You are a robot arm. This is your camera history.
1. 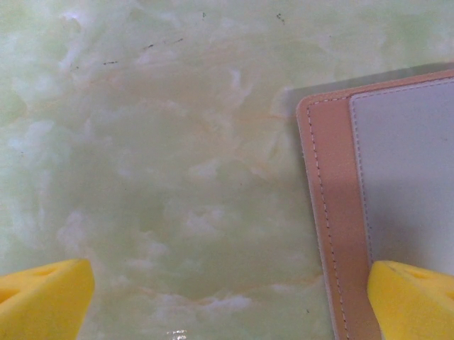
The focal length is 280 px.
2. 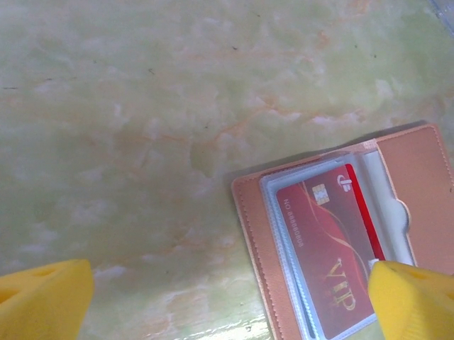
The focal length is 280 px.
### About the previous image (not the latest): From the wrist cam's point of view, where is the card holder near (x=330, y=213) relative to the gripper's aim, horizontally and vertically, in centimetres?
3.5 centimetres right; 1.2 centimetres up

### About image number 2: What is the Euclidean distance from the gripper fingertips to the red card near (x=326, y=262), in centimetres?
8.8 centimetres

